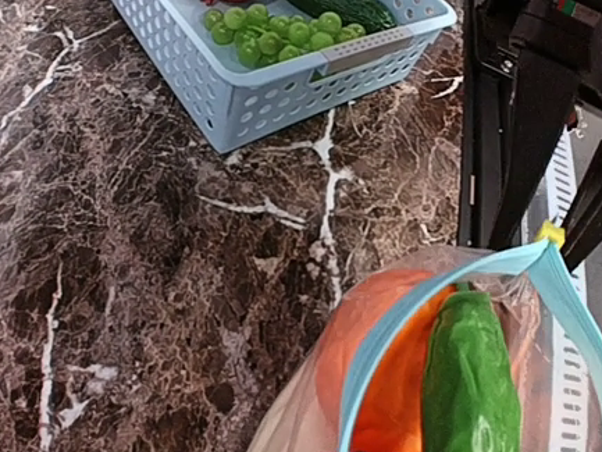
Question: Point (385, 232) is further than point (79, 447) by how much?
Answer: 10.8 centimeters

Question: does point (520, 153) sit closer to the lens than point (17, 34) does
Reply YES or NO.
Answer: YES

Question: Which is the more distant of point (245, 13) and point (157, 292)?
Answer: Point (245, 13)

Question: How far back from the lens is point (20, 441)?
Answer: 20.4 centimeters

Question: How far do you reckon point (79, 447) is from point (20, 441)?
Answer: 3.4 centimeters

